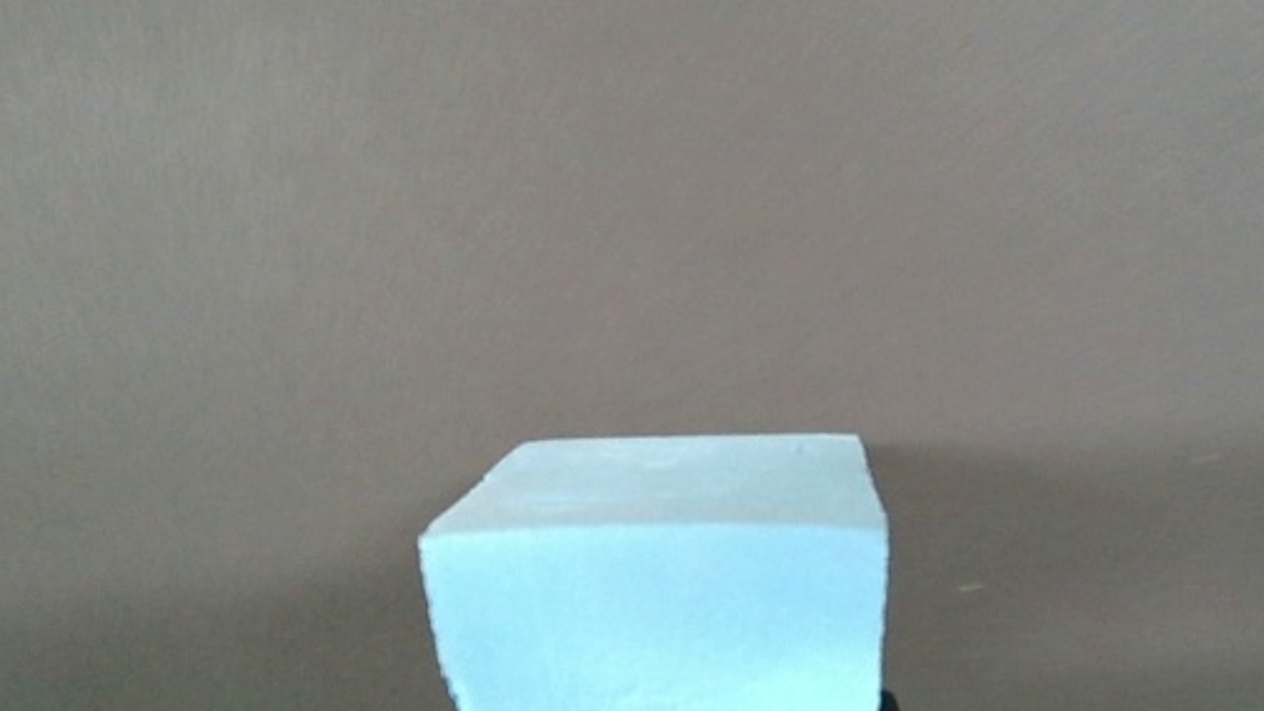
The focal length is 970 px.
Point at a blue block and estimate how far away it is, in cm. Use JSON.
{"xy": [659, 607], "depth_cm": 12.7}
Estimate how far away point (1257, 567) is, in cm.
22.5
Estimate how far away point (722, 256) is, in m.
0.21
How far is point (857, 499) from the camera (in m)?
0.14
